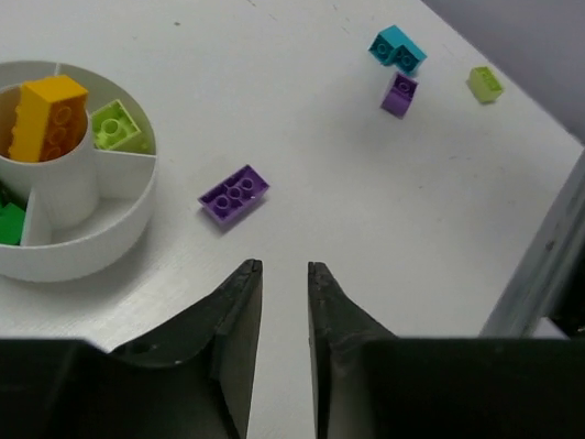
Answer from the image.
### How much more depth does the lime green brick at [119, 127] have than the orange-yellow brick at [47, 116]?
It's 5.9 centimeters farther away.

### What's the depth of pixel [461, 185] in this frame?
The depth is 53.3 centimeters.

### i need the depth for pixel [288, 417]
Its depth is about 35.2 centimeters.

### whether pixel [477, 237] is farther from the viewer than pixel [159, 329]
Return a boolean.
true

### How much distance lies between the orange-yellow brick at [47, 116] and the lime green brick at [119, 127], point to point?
Best guess: 6.3 centimeters.

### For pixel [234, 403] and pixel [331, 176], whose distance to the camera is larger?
Pixel [331, 176], I'd say.

